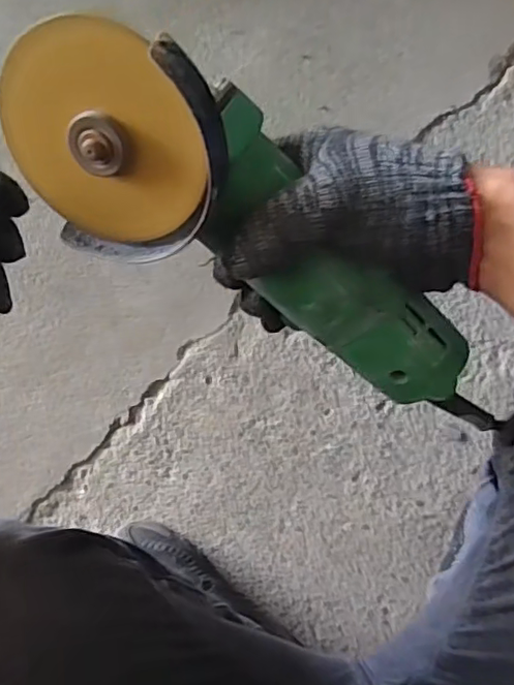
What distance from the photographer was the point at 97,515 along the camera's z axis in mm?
729

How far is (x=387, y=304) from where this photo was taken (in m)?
0.327

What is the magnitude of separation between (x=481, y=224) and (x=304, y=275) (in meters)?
0.085

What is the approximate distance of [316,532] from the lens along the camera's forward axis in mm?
713

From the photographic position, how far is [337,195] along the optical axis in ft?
0.924

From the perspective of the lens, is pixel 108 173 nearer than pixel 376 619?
Yes

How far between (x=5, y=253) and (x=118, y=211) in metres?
0.109

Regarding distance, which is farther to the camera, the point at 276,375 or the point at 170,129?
the point at 276,375

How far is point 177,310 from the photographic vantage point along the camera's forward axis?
2.373 ft

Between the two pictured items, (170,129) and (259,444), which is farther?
(259,444)

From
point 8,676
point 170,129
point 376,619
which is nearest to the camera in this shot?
point 170,129

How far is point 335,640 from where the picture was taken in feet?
2.318

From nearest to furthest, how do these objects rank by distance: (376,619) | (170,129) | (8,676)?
1. (170,129)
2. (8,676)
3. (376,619)

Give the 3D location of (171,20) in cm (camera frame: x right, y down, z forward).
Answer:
(-10.9, -39.2, 73.7)

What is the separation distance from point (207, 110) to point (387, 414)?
529 millimetres

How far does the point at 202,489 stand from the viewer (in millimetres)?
721

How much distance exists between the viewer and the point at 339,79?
0.723m

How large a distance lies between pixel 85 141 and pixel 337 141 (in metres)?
0.127

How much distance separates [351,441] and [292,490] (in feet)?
0.298

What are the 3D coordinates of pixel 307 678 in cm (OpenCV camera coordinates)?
(3.7, 25.8, 45.2)

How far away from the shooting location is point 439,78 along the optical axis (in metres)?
0.720

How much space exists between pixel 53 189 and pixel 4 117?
0.039 m

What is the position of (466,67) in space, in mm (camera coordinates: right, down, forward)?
(232, -309, 717)
